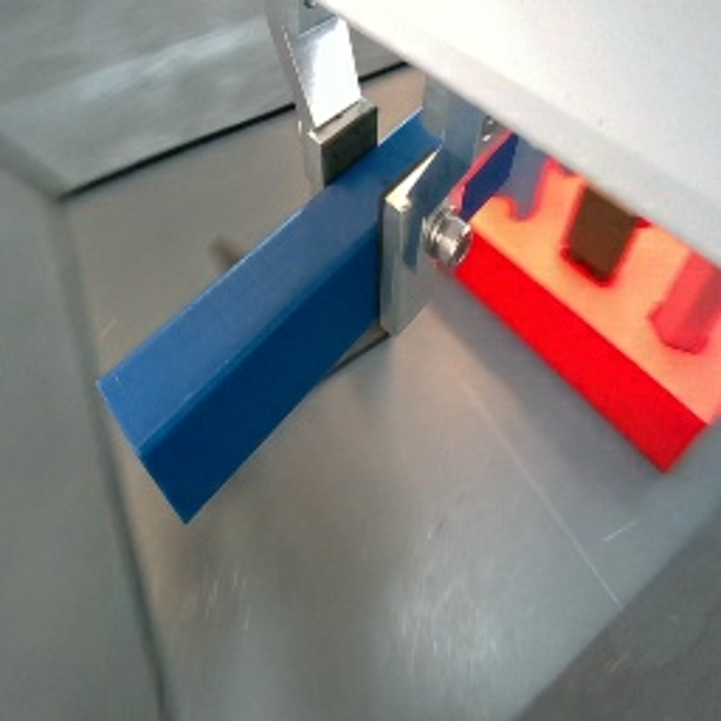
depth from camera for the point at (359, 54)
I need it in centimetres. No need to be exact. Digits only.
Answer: 55
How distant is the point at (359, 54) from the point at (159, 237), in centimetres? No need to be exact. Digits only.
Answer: 31
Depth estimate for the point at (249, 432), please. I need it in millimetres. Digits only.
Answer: 114
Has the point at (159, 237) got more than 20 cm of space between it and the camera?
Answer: Yep.
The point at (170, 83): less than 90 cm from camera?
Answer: Yep.
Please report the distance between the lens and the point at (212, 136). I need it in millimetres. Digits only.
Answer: 499
